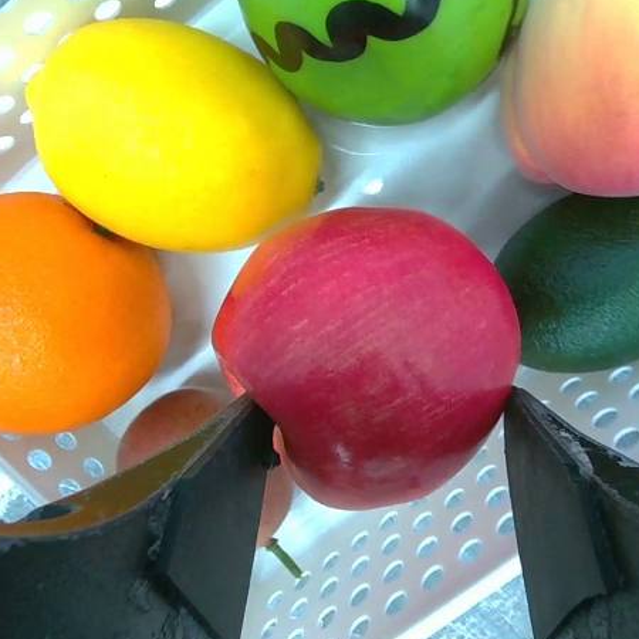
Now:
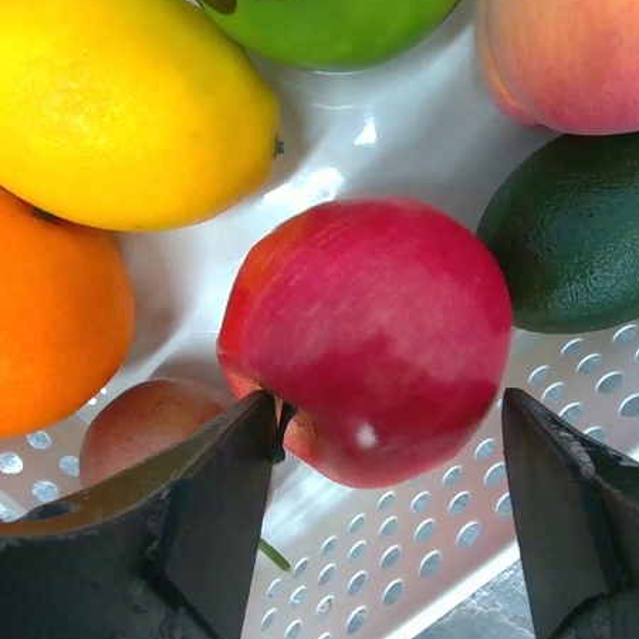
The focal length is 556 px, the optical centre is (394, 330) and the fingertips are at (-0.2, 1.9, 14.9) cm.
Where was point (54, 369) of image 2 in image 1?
[101, 372]
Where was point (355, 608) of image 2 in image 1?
[358, 618]
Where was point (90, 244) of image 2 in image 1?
[141, 261]
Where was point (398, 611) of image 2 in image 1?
[401, 619]
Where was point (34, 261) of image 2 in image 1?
[94, 273]
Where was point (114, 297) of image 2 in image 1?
[157, 309]
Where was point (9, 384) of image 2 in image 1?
[60, 382]
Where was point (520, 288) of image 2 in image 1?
[535, 329]
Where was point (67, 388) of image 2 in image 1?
[108, 390]
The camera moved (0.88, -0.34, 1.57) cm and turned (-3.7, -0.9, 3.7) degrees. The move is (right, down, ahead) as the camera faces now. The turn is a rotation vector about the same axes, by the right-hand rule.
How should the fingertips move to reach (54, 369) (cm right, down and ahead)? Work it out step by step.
Same point in image 1: (101, 372)
Lens distortion: small
With the camera's turn undone = (101, 372) rotated by (3.7, 0.9, -3.7) degrees = (115, 354)
Shift in x = 115 − 54 = 61 px
Pixels from centre = 115 − 394 = -279 px
Depth = (focal length × move right − pixels from centre × move ahead) / shift = (556 × 0.88 − (-279) × 1.57) / 61 = (489.28 − (-438.03)) / 61 = 927.31 / 61 = 15.2 cm
Right of the camera = (x − centre x) × depth / focal length = (54 − 394) × 15.2 / 556 = -9.3 cm
Down from the camera = (y − centre y) × depth / focal length = (369 − 330) × 15.2 / 556 = 1.1 cm
From the fingertips = (right, down, depth) − fingertips = (-9.3, 1.1, 15.2) − (-0.2, 1.9, 14.9) = (-9.1, -0.8, 0.3) cm
Is that point where the fingertips would close? no
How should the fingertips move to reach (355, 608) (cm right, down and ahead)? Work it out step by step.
Same point in image 1: (358, 618)
Lens distortion: small
With the camera's turn undone = (358, 618) rotated by (3.7, 0.9, -3.7) degrees = (385, 575)
Shift in y = 575 − 608 = -33 px
Pixels from centre = 575 − 330 = 245 px
Depth = (focal length × move down − pixels from centre × move ahead) / shift = (556 × (-0.34) − 245 × 1.57) / (-33) = (-189.04 − 384.65) / (-33) = -573.69 / (-33) = 17.4 cm
Right of the camera = (x − centre x) × depth / focal length = (355 − 394) × 17.4 / 556 = -1.2 cm
Down from the camera = (y − centre y) × depth / focal length = (608 − 330) × 17.4 / 556 = 8.7 cm
From the fingertips = (right, down, depth) − fingertips = (-1.2, 8.7, 17.4) − (-0.2, 1.9, 14.9) = (-1.0, 6.8, 2.5) cm
Is that point where the fingertips would close? no
